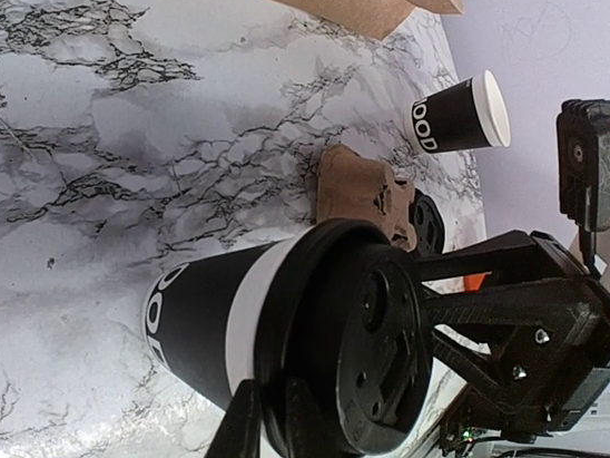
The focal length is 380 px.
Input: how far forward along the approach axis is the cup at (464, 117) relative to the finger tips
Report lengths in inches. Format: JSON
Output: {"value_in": 11.5}
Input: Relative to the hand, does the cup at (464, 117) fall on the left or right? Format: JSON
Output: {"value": "right"}
